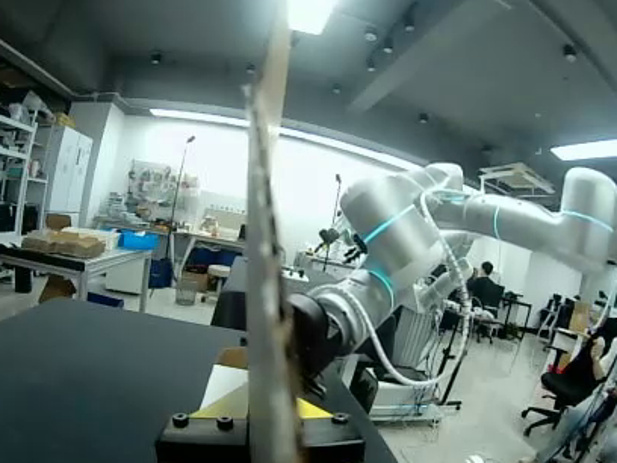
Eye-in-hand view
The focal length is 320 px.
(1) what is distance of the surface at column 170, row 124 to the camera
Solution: Somewhere near 15.2 ft.
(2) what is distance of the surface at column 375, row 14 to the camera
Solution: Somewhere near 8.7 ft.
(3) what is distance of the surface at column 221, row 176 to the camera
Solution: Somewhere near 15.7 ft.
